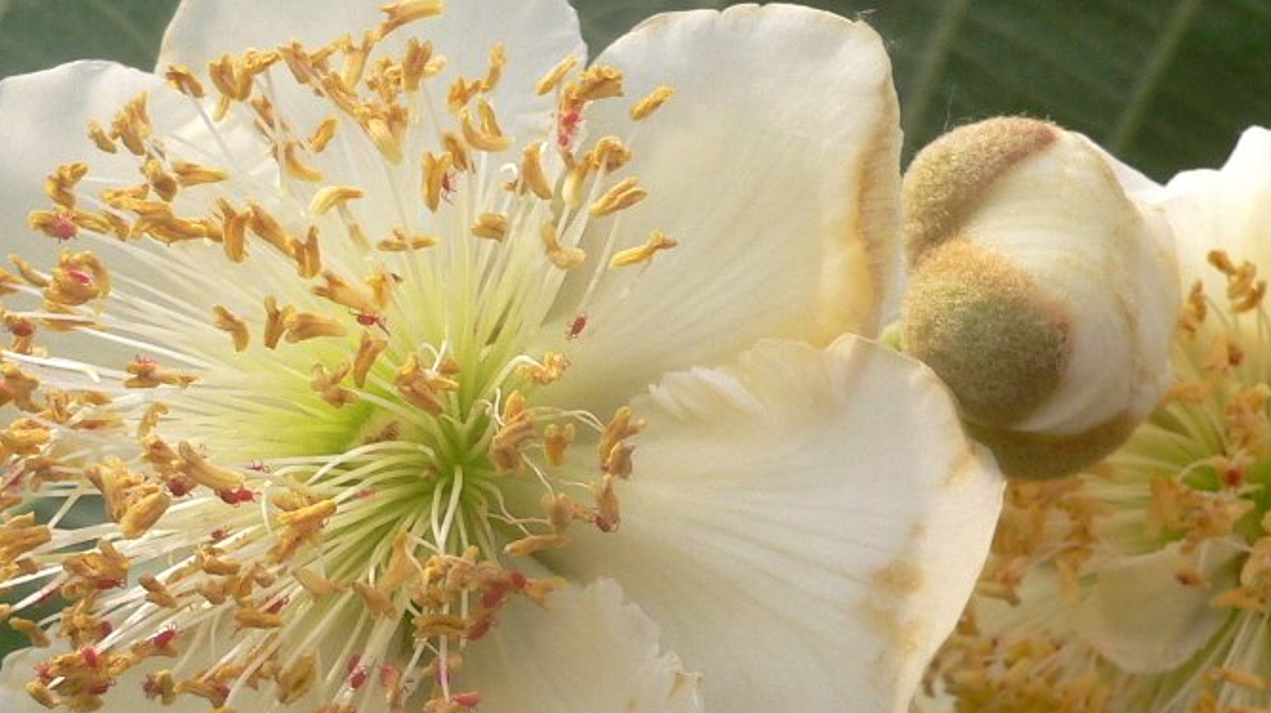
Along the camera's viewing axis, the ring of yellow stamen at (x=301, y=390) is 6.5 in out.
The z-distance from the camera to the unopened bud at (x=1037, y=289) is 5.8 in.
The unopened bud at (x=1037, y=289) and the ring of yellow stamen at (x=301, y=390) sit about 1.5 in from each other.
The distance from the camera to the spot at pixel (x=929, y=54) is 7.7 in.
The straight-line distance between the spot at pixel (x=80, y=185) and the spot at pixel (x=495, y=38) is 0.8 in.
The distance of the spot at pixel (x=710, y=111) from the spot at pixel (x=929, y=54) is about 1.8 in.
